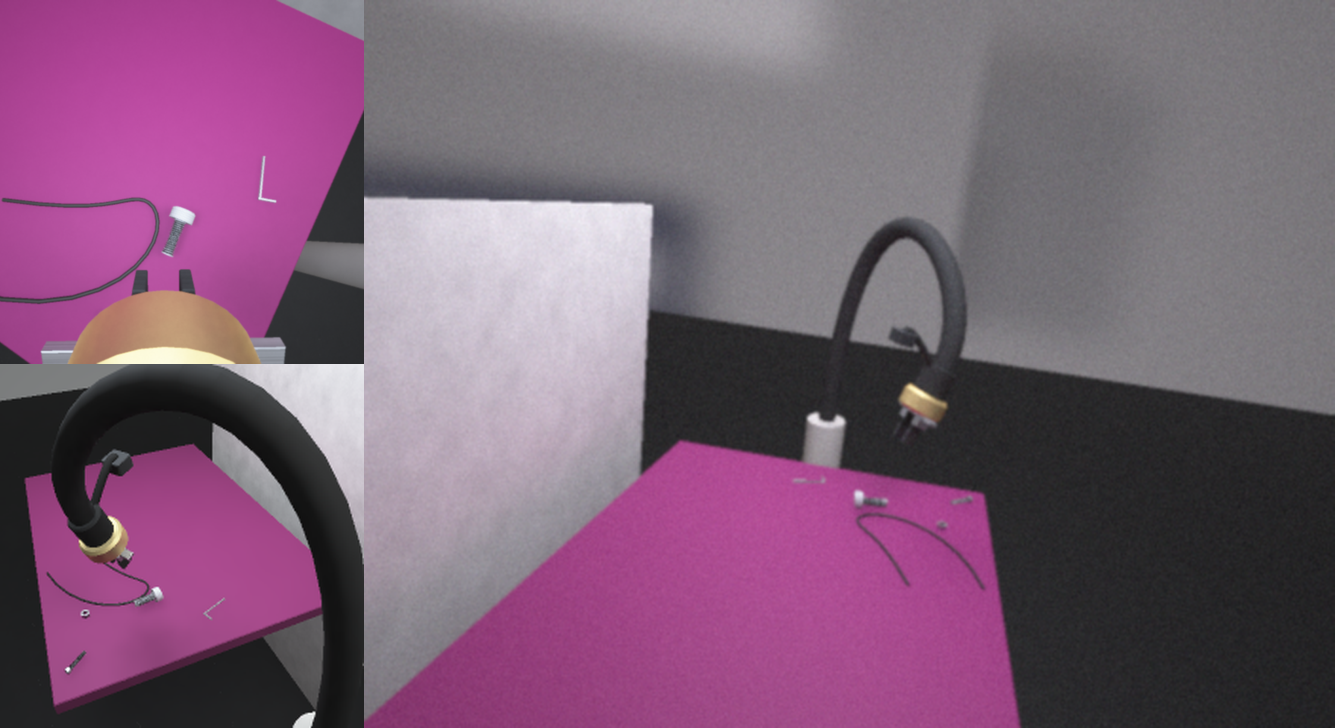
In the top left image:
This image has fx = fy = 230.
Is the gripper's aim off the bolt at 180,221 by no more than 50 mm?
Yes
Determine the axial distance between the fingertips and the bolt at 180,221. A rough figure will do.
That'd be 128 mm.
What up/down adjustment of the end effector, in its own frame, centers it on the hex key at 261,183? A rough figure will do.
Approximately 40 mm up.
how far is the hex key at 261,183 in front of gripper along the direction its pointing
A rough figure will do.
Around 164 mm forward.
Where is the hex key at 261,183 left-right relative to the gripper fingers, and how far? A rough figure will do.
Probably 134 mm to the right.
